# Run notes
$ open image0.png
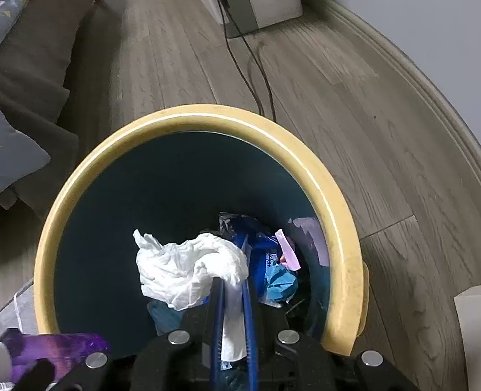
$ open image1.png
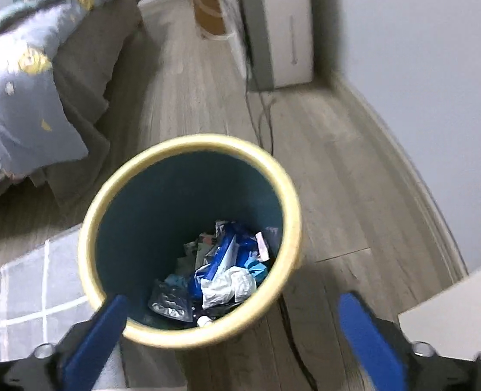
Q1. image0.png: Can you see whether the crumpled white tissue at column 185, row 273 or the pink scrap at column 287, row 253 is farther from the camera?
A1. the pink scrap

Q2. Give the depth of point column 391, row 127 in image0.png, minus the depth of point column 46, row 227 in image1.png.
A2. -0.229 m

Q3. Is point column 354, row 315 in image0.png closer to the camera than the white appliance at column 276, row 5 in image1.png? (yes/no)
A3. yes

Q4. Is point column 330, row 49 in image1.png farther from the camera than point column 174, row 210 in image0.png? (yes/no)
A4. yes

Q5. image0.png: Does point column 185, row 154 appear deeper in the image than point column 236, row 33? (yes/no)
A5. no

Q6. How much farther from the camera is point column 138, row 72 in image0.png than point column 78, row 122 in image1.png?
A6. 0.103 m

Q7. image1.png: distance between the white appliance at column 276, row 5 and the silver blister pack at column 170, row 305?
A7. 0.775 m

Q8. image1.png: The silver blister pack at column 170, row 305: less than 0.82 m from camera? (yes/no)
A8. yes

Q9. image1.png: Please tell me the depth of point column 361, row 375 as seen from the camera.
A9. 0.349 m

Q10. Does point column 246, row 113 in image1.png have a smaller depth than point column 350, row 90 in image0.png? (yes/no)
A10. no

